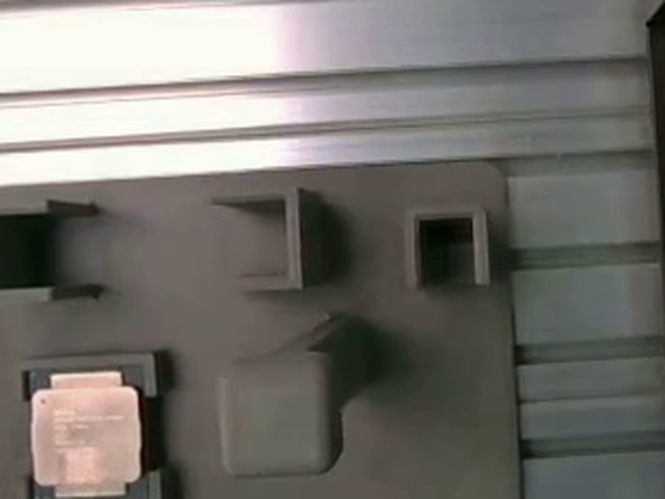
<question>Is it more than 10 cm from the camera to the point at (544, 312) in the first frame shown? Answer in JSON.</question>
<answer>{"result": true}</answer>
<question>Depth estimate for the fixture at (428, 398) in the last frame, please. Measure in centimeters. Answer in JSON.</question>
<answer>{"result_cm": 36}</answer>
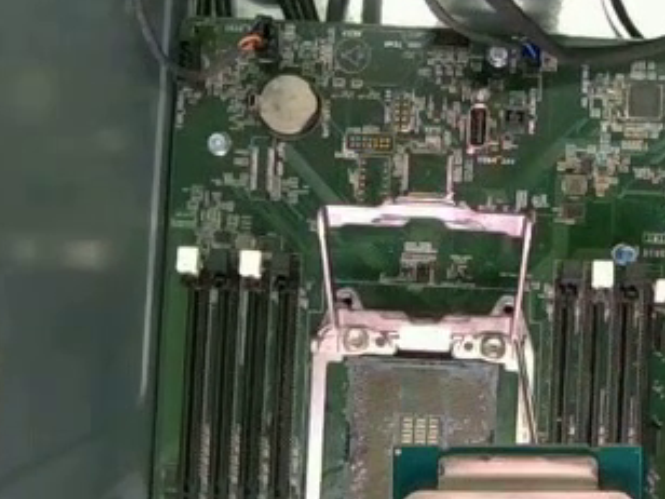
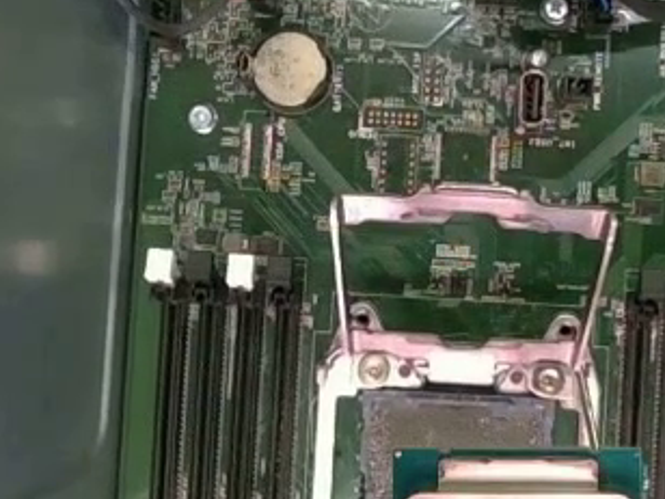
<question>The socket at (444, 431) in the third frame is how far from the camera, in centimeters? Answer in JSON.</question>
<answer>{"result_cm": 23}</answer>
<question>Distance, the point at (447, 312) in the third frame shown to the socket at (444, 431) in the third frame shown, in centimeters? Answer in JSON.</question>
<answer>{"result_cm": 3}</answer>
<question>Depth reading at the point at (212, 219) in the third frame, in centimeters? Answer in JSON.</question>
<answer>{"result_cm": 24}</answer>
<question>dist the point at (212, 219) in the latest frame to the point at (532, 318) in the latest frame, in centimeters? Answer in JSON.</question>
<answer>{"result_cm": 9}</answer>
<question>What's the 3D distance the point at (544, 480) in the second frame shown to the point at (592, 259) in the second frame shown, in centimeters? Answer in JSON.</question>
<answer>{"result_cm": 14}</answer>
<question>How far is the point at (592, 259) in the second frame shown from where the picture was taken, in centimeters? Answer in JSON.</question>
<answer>{"result_cm": 28}</answer>
